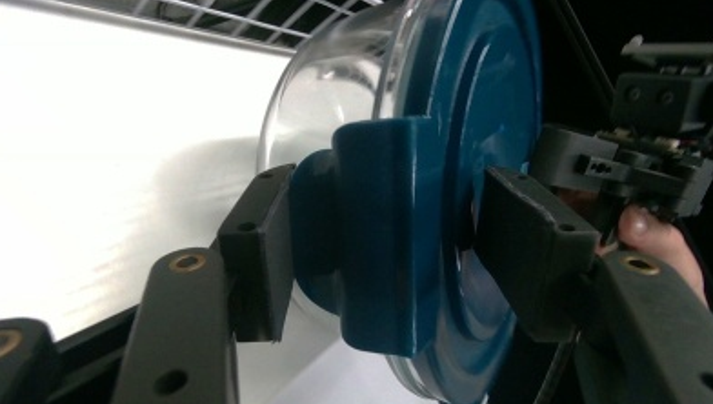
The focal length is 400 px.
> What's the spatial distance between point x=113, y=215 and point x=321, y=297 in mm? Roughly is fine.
248 mm
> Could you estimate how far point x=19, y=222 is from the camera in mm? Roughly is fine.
254 mm
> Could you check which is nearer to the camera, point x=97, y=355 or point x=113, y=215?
point x=97, y=355
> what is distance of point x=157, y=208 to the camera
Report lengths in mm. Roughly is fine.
325 mm
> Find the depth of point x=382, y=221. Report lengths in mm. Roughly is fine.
90 mm
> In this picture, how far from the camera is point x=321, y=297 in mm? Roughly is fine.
119 mm
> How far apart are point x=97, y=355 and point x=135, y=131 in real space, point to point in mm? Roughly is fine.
310 mm
